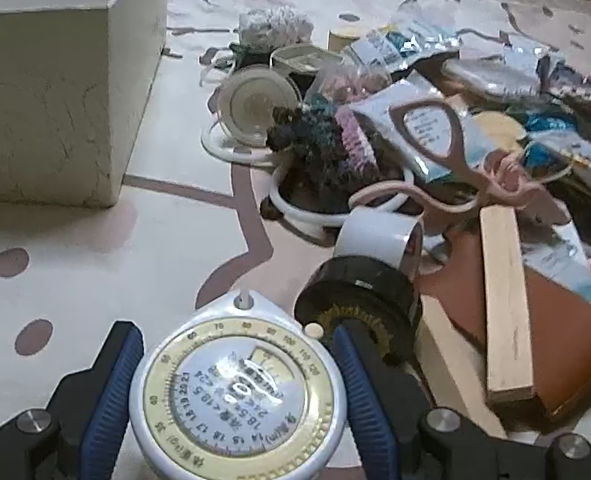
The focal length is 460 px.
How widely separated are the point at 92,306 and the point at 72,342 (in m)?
0.021

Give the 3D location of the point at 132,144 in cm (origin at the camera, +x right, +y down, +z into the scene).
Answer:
(-10.4, -6.1, 27.5)

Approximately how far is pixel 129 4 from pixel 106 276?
0.478 ft

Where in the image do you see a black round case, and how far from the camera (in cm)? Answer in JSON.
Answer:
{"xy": [358, 302], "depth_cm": 16.2}

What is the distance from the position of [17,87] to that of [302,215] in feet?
0.536

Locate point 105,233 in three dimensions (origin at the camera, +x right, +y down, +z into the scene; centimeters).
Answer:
(-9.8, -0.3, 22.3)

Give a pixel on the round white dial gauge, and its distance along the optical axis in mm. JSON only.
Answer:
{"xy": [239, 410], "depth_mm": 94}

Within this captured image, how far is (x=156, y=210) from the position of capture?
242mm

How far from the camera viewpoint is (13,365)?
6.08 inches

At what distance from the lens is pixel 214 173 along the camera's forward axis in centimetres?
27.5

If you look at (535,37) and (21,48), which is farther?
(535,37)

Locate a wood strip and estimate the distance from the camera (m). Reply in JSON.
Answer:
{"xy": [508, 302], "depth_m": 0.174}

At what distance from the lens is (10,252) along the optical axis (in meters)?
0.199

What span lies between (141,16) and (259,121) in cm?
10.4

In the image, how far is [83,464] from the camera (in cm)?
6.7

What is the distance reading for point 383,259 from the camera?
17.3cm

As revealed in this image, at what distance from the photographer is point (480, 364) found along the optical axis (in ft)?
0.551

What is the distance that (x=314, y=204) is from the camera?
25.3 cm

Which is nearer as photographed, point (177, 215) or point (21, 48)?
point (21, 48)

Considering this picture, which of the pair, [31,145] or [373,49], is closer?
[31,145]
